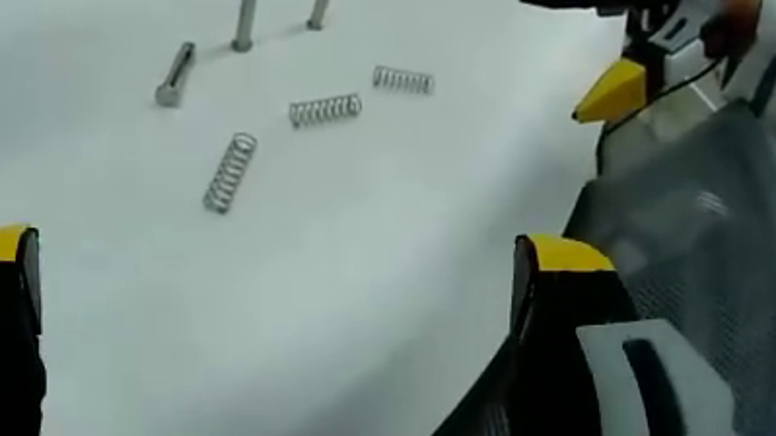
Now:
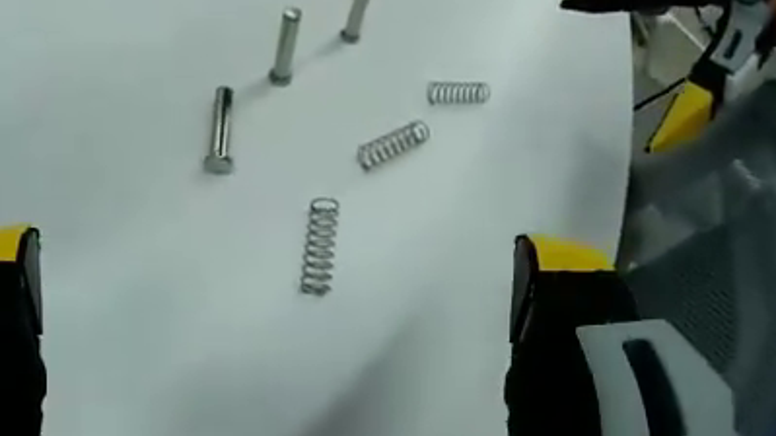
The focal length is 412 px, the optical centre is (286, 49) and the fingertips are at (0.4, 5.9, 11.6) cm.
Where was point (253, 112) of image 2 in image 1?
[211, 68]
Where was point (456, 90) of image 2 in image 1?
[402, 76]
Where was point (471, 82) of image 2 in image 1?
[419, 72]
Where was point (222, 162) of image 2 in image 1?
[172, 95]
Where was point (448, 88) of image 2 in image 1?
[394, 73]
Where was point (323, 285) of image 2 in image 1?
[223, 203]
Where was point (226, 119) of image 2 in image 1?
[185, 68]
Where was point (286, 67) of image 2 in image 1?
[247, 35]
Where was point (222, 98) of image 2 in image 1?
[185, 52]
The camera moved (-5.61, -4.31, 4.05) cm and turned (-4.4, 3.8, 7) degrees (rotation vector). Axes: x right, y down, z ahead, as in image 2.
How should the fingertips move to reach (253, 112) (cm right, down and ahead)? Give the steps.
Match in image 1: (211, 68)
Lens distortion: small
Without the rotation = (211, 68) rotated by (4.4, -3.8, -7) degrees = (184, 47)
Parallax in x = 184 − 253 = -69 px
Pixels from centre = 184 − 286 = -102 px
Depth = (focal length × move right − pixels from centre × move ahead) ÷ parallax = (412 × (-5.61) − (-102) × 4.05) ÷ (-69) = (-2311.32 − (-413.1)) ÷ (-69) = -1898.22 ÷ (-69) = 27.5 cm
Right of the camera = (x − centre x) × depth ÷ focal length = (253 − 286) × 27.5 ÷ 412 = -2.2 cm
Down from the camera = (y − centre y) × depth ÷ focal length = (112 − 49) × 27.5 ÷ 412 = 4.2 cm
Offset = (right, down, depth) − fingertips = (-2.2, 4.2, 27.5) − (0.4, 5.9, 11.6) = (-2.6, -1.7, 15.9) cm
If I closed now, would that point be between the fingertips? no
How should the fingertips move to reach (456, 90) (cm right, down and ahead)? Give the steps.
Match in image 1: (402, 76)
Lens distortion: too large to triangulate
Depth ≈ 29.8 cm
Right of the camera ≈ 13.1 cm
Down from the camera ≈ 3.1 cm
Offset = (right, down, depth) − fingertips = (13.1, 3.1, 29.8) − (0.4, 5.9, 11.6) = (12.7, -2.8, 18.2) cm
If I closed now, would that point be between the fingertips? no
